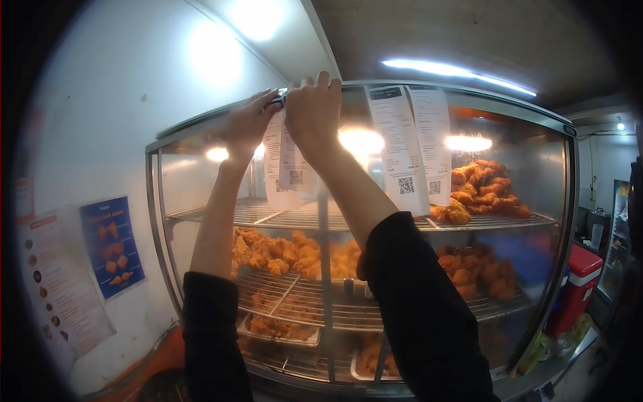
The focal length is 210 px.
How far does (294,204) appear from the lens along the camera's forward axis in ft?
1.07

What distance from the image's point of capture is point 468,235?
833 mm

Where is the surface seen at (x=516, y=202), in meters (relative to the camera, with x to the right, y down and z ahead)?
(0.462, -0.016, 0.360)

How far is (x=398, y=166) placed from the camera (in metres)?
0.26

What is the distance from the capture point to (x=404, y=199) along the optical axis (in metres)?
0.26

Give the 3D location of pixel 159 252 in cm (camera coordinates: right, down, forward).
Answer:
(-53.7, 13.5, 46.1)

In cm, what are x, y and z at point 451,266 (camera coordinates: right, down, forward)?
(35.4, 16.9, 52.1)

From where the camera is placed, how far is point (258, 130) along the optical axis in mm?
264

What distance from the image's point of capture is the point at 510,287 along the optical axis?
363mm

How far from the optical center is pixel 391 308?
16.8 centimetres

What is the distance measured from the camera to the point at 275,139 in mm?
305

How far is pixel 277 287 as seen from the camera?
0.70m

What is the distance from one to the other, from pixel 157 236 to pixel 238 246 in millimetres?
314
